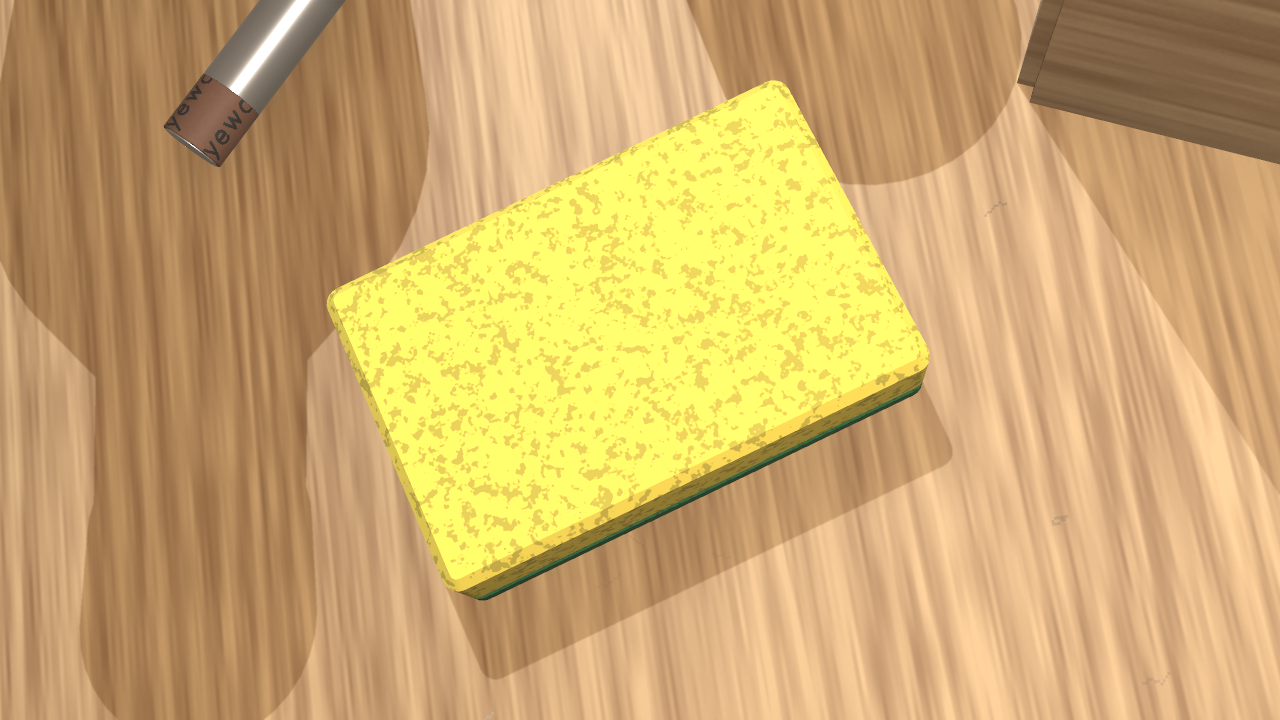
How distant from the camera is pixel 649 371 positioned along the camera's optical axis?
0.284 metres

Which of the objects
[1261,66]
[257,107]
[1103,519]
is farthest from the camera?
[257,107]

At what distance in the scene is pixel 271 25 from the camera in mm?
321

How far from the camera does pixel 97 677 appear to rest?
12.09 inches

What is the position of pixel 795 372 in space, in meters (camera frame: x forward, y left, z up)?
(0.280, -0.029, -0.002)

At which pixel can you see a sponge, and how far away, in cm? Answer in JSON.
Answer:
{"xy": [626, 342], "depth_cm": 28.5}

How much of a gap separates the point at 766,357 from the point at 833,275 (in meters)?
0.020

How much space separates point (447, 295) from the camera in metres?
0.292

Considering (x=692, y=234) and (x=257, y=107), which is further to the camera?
(x=257, y=107)

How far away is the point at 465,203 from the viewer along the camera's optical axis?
1.057ft

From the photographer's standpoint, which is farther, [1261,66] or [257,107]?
[257,107]

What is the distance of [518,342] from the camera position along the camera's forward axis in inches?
11.33

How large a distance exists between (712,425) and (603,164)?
0.056 metres

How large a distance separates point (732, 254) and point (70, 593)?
15.3 cm

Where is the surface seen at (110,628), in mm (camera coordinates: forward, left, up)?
(309, 108, -55)

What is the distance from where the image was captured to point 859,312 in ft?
0.924

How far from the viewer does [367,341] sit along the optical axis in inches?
11.47
